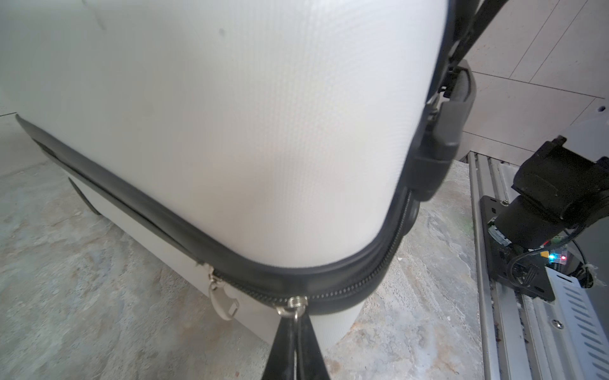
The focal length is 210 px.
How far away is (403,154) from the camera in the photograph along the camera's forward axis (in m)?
0.078

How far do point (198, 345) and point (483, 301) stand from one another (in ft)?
1.118

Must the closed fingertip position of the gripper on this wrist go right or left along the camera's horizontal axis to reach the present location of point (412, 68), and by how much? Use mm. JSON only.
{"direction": "right", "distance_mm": 31}

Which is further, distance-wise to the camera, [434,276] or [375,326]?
[434,276]

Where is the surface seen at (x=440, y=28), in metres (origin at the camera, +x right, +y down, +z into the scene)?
(0.040, -0.044, 0.061)

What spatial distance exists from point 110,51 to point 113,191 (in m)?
0.065

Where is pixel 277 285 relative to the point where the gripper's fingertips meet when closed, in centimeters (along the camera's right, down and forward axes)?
(-0.9, -1.5, -0.8)

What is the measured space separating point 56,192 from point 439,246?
593 millimetres

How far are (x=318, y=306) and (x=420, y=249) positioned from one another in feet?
0.953

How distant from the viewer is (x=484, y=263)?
312 millimetres

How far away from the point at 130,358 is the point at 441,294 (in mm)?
347

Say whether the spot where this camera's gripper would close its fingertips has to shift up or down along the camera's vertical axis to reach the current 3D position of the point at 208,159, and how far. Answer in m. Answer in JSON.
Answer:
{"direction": "up", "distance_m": 0.060}

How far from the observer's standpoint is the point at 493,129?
1.675 feet

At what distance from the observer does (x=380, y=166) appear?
2.79 inches

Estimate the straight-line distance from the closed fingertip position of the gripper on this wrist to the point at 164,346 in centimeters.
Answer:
19.2

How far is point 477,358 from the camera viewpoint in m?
0.226

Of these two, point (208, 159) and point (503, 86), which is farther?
point (503, 86)

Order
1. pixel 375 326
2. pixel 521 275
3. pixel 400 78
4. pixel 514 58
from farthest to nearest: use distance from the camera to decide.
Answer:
pixel 514 58 > pixel 521 275 > pixel 375 326 > pixel 400 78

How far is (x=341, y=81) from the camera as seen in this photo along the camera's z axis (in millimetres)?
51

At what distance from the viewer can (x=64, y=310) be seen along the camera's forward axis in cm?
21.8

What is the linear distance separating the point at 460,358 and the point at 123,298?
1.203ft

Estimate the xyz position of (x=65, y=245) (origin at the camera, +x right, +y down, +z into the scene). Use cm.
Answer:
(-29.3, 6.0, 26.6)

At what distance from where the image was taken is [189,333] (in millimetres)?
215

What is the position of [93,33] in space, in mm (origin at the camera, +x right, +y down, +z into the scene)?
(-59, -43, 61)

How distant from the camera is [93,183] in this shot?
0.117 meters

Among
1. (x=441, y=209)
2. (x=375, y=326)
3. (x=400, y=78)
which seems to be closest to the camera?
(x=400, y=78)
